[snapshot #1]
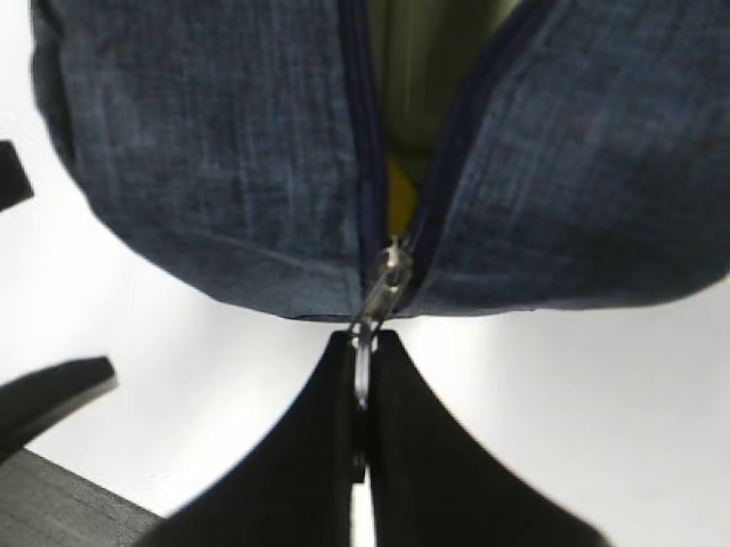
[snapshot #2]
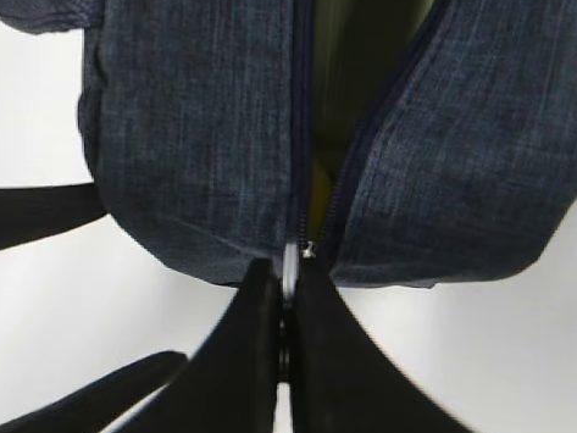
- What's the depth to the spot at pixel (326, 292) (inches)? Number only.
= 4.0
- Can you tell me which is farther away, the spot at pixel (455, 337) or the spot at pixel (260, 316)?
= spot at pixel (455, 337)
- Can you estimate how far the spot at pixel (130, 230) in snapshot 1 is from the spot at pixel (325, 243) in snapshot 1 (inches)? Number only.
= 1.4
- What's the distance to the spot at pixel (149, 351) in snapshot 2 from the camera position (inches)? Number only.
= 13.2
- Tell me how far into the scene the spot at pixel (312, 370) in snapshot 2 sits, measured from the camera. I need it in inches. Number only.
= 3.2
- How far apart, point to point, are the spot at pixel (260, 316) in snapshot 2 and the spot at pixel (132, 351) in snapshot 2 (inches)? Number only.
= 10.4
